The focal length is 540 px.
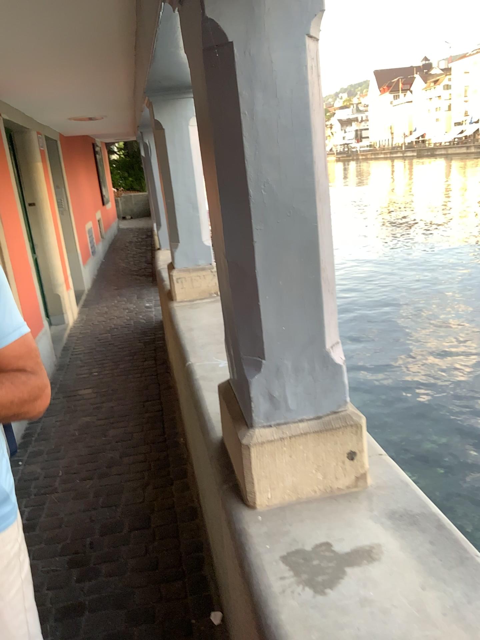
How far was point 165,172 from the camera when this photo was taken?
304 cm

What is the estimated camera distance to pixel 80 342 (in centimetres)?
491

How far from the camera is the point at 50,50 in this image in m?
2.73

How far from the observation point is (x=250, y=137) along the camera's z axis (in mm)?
1005

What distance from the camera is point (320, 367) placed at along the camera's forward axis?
115 cm

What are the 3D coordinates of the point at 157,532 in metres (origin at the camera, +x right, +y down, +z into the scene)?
(-0.35, 0.89, 2.22)

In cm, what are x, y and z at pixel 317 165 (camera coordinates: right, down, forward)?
(15, -29, 103)

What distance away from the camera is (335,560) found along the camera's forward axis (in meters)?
1.01

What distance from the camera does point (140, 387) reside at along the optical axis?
3764mm

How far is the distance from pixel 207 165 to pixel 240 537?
786 mm

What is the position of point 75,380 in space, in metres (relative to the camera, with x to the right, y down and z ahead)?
(-1.25, 0.47, 4.02)

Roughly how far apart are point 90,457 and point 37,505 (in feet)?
1.41

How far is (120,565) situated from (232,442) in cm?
114

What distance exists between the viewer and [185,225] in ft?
10.1

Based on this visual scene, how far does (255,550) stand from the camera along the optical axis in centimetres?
106

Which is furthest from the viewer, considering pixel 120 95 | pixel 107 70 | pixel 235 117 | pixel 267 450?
pixel 120 95

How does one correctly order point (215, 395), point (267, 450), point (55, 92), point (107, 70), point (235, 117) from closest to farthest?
point (235, 117) < point (267, 450) < point (215, 395) < point (107, 70) < point (55, 92)

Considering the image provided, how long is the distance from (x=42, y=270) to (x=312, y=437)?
4.06 meters

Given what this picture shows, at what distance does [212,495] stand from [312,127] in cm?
108

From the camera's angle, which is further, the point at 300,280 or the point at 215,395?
the point at 215,395

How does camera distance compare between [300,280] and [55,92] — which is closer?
[300,280]

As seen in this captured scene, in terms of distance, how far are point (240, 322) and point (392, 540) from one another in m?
0.52

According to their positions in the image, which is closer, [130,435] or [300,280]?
[300,280]
